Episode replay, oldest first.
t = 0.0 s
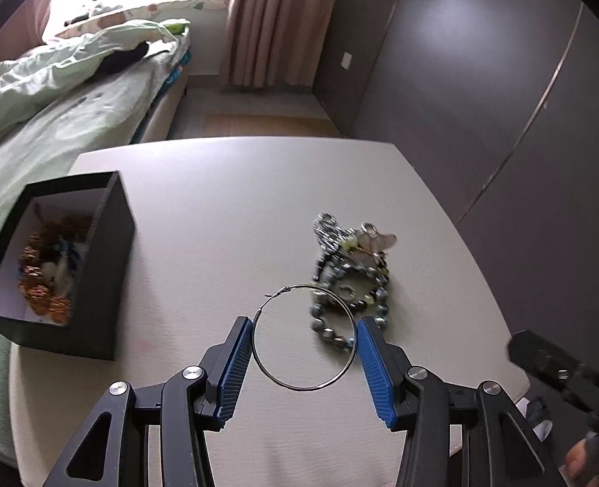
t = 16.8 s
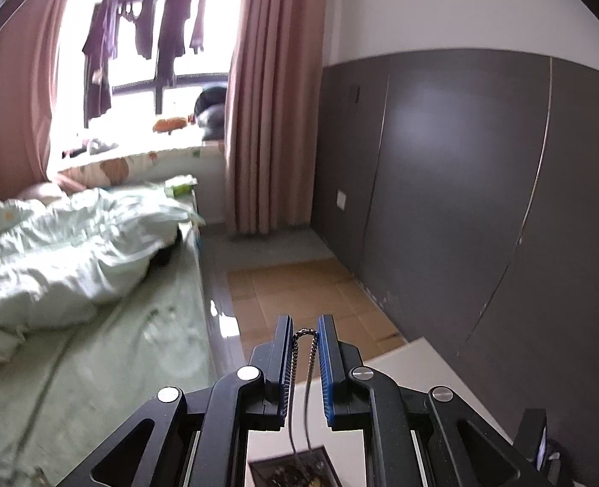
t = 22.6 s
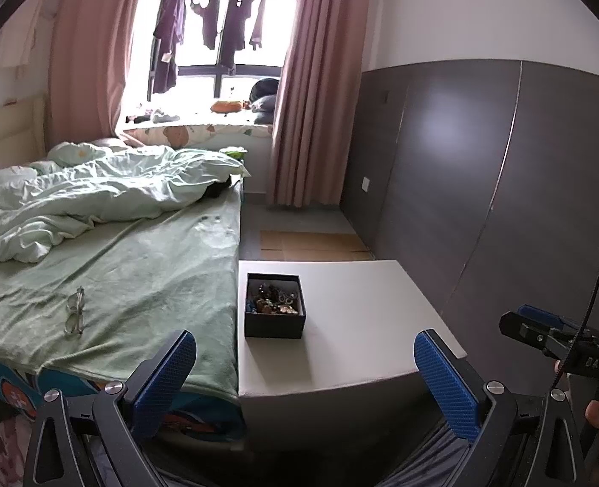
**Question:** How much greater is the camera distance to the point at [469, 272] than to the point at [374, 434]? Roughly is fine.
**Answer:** 28 cm.

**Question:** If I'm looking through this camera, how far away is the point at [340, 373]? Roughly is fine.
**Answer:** 39 cm.

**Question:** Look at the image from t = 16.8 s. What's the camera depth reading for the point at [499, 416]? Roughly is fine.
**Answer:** 54 cm.

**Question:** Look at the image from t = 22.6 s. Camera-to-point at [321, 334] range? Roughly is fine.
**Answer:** 46 cm.

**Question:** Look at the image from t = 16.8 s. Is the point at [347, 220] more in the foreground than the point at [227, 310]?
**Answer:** No.

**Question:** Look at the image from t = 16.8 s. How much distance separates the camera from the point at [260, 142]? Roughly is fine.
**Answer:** 148 cm.

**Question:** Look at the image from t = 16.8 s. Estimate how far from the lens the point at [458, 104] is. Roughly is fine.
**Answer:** 66 cm.

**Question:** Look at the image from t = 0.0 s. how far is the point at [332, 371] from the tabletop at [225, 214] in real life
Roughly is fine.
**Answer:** 15 cm.

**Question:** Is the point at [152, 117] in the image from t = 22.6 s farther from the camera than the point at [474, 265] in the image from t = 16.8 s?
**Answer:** Yes.

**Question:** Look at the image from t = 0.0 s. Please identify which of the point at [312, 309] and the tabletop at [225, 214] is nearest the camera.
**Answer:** The point at [312, 309].

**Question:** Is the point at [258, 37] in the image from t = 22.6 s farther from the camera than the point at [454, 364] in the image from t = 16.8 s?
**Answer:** Yes.

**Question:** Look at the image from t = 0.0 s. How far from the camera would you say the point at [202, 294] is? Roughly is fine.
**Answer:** 17 cm.

